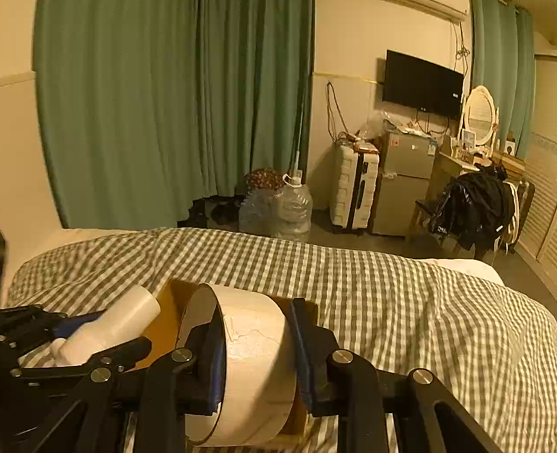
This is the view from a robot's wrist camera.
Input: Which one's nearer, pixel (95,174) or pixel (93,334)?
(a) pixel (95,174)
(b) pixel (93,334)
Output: b
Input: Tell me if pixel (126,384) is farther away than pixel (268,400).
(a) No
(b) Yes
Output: a
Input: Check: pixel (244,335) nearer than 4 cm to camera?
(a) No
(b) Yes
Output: a
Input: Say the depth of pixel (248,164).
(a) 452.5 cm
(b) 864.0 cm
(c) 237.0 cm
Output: c
